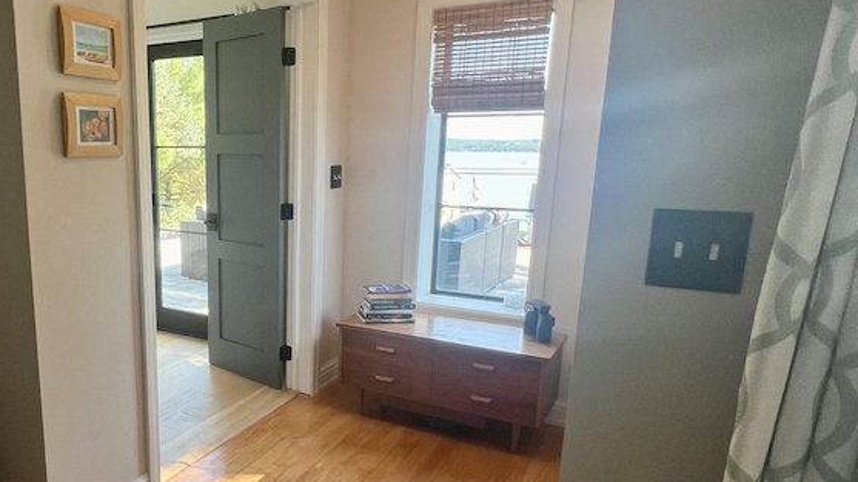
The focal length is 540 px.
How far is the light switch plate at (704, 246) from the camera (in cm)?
88.2
